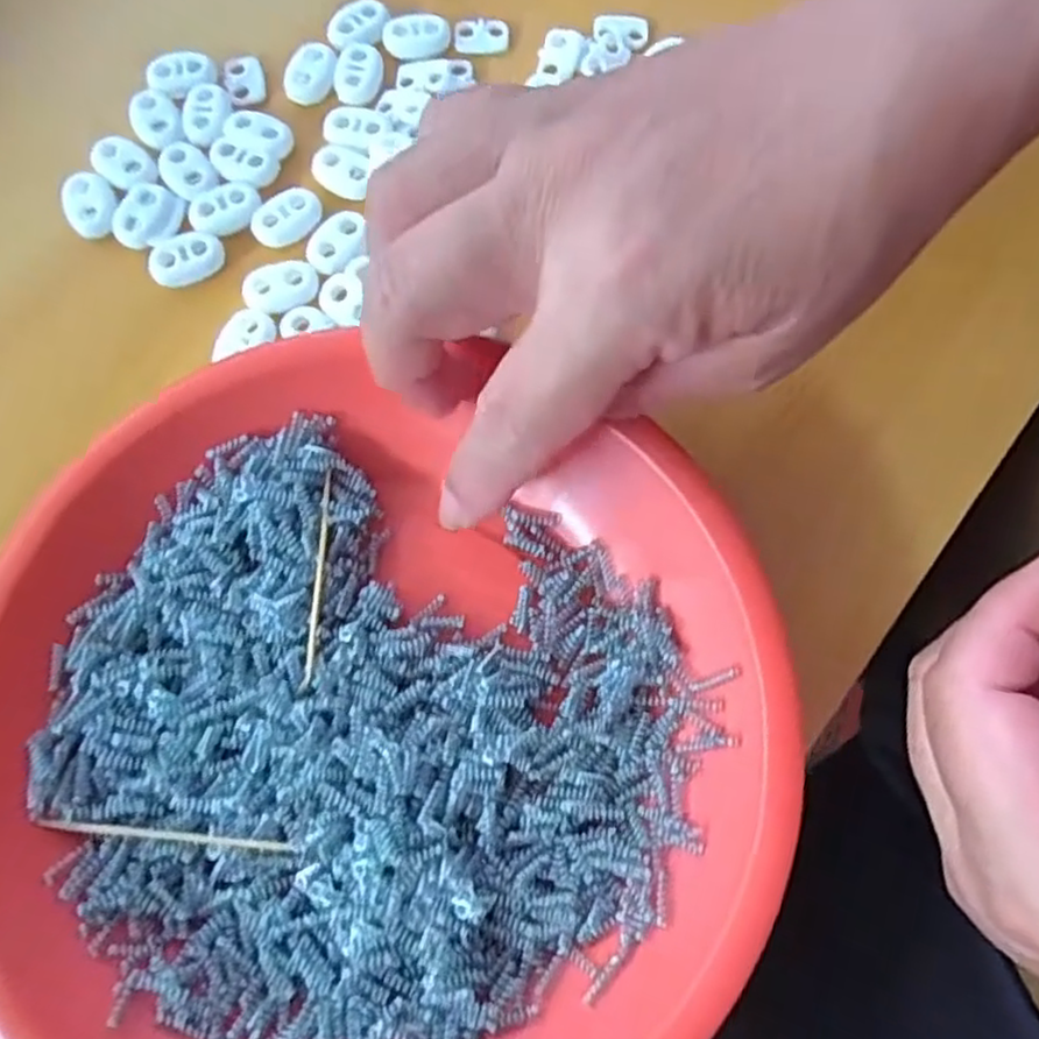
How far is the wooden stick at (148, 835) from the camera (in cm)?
18.7
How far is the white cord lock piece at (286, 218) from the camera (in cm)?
24.9
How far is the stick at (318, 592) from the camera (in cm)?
20.8
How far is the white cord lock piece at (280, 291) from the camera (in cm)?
24.1
